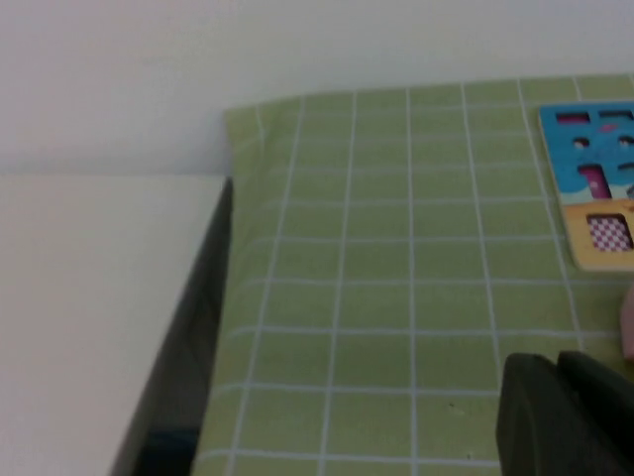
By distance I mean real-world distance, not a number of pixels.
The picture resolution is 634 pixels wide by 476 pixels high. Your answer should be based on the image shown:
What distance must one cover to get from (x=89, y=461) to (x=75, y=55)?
0.394 metres

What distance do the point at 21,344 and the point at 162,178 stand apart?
23.7 centimetres

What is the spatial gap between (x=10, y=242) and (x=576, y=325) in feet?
1.765

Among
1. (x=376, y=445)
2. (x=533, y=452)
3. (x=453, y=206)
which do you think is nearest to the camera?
(x=533, y=452)

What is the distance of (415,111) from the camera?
1.830ft

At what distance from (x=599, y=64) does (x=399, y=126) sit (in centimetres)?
19.5

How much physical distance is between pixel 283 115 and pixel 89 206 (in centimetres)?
23.9

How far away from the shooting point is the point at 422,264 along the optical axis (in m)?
0.423

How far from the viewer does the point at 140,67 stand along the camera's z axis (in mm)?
610

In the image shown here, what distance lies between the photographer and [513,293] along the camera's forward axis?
395 mm

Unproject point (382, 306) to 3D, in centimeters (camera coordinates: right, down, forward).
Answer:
(4.2, 4.2, 39.9)

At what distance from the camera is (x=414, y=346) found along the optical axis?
374mm

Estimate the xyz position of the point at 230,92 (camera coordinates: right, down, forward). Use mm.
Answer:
(-91, -155, 619)

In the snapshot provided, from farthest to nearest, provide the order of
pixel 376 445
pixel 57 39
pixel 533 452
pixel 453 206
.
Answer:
pixel 57 39 → pixel 453 206 → pixel 376 445 → pixel 533 452

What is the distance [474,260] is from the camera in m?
0.420

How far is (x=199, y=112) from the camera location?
25.23 inches

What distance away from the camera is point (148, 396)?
0.485 m

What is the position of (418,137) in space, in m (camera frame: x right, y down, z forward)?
(0.087, -0.094, 0.531)

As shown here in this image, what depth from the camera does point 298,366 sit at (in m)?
0.372

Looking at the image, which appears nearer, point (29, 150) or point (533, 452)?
point (533, 452)

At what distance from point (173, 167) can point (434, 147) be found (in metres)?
0.322

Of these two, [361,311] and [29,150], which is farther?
[29,150]
